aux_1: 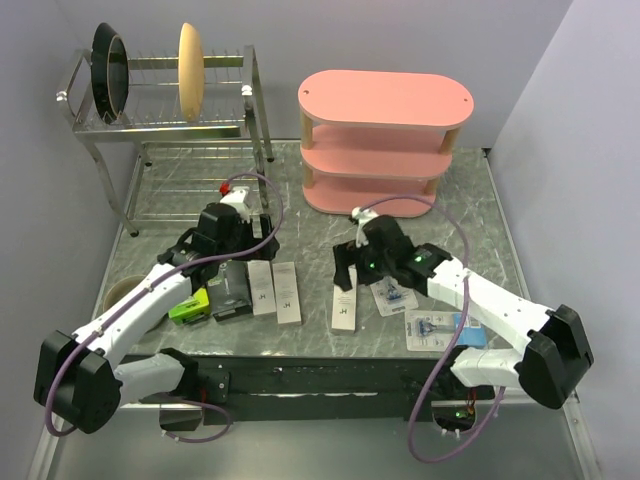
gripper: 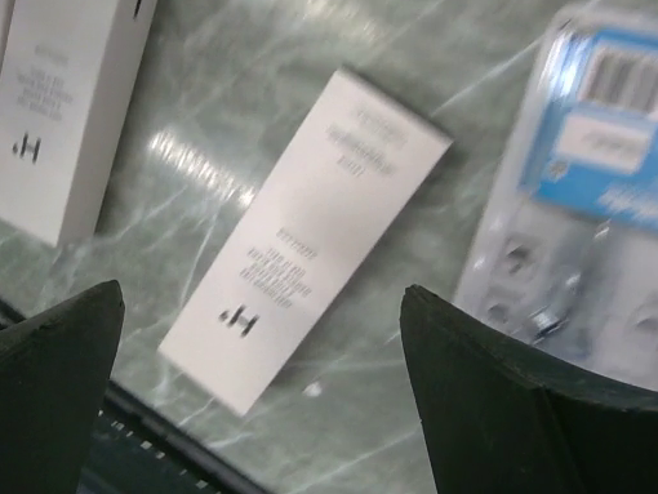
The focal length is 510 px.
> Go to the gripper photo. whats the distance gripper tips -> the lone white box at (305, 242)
81 millimeters
